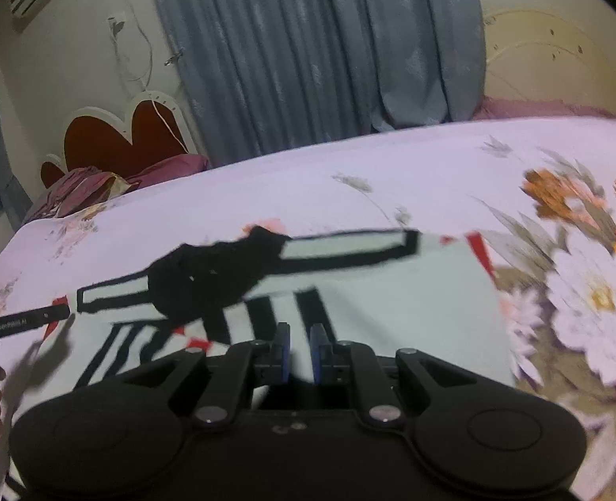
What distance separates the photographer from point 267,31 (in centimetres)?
104.4

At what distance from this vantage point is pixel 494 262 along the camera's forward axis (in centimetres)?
20.4

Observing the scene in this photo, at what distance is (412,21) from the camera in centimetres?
95.3

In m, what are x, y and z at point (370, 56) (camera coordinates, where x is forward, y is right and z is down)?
(1.103, 0.287, -0.879)

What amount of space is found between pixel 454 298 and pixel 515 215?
0.129 m

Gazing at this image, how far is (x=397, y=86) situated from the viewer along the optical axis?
116.4cm

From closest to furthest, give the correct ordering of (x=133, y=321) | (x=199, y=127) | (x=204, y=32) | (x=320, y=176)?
(x=133, y=321)
(x=320, y=176)
(x=204, y=32)
(x=199, y=127)

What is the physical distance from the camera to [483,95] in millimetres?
1142

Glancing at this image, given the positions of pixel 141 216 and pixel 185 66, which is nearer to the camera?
pixel 141 216

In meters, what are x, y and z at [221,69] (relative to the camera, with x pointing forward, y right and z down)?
(1.161, -0.400, -0.860)

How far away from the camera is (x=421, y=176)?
317mm

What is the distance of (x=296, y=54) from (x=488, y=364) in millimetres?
1383

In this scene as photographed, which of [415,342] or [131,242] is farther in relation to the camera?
[131,242]

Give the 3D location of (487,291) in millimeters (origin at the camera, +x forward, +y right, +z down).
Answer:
(182, 129, 28)

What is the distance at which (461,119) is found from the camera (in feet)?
3.912

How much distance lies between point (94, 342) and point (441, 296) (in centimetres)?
32.2

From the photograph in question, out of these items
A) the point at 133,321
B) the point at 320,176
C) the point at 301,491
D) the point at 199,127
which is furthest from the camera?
the point at 199,127

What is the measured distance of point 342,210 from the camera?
300mm

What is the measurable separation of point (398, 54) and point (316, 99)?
45.1cm

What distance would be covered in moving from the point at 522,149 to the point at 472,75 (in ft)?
3.649

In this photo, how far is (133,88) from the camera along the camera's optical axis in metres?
1.220

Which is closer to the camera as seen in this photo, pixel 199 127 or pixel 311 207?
pixel 311 207

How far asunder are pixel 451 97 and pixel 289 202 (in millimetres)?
1267
